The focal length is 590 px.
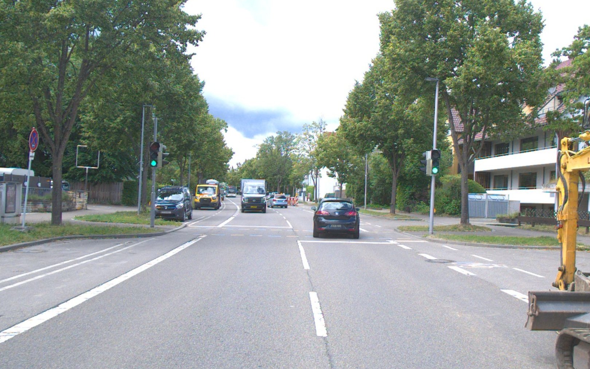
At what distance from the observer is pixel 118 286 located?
9.80 m

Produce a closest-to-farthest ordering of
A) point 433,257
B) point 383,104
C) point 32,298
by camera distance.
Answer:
point 32,298 → point 433,257 → point 383,104

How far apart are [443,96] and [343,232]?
1027 centimetres

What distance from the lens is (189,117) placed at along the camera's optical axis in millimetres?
35672

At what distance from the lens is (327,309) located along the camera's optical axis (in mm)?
8064

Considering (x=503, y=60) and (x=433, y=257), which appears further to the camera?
(x=503, y=60)

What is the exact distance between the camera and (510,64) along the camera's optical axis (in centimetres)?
2478

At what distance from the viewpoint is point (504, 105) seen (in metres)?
27.0

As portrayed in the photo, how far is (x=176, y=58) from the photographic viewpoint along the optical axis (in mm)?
19917

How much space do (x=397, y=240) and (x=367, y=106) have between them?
75.0 ft

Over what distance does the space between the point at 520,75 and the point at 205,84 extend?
1813 centimetres

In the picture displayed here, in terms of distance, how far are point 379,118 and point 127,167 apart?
22883mm

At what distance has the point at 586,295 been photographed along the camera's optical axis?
563cm

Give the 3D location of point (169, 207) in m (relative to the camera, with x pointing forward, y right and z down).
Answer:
(30.43, -6.42, 1.14)

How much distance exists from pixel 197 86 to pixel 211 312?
2941 cm

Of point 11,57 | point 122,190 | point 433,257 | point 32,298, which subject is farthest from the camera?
point 122,190

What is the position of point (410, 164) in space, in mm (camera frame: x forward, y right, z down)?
(50662, 9972, -1631)

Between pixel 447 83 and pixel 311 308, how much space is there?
18.4 m

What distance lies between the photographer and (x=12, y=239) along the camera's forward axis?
52.7 ft

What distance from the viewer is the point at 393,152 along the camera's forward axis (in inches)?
1717

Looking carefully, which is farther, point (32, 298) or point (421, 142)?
point (421, 142)

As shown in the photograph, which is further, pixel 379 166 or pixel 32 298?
pixel 379 166

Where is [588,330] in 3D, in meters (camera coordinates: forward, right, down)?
(4.90, 2.49, 1.18)
